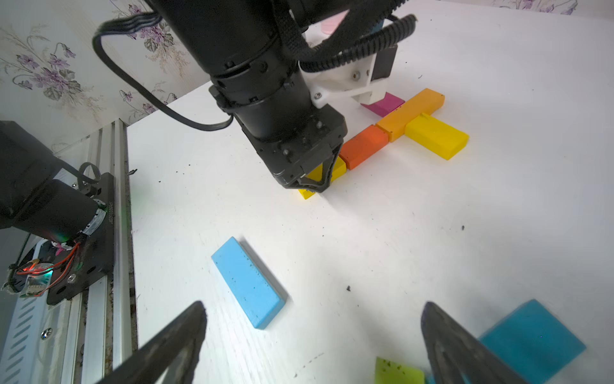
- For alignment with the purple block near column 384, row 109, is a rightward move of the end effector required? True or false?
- True
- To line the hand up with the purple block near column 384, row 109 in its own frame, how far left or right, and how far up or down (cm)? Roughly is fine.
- 10 centimetres right, 5 centimetres up
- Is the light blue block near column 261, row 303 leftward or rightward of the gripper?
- Left
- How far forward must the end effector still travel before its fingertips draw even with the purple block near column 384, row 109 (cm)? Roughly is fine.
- 24 centimetres
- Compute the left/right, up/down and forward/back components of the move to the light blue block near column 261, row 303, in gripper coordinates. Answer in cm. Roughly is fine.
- 4 centimetres left, 7 centimetres down, 6 centimetres forward
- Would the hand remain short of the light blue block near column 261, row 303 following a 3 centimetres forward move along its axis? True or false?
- True
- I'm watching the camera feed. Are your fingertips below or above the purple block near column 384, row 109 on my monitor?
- Below
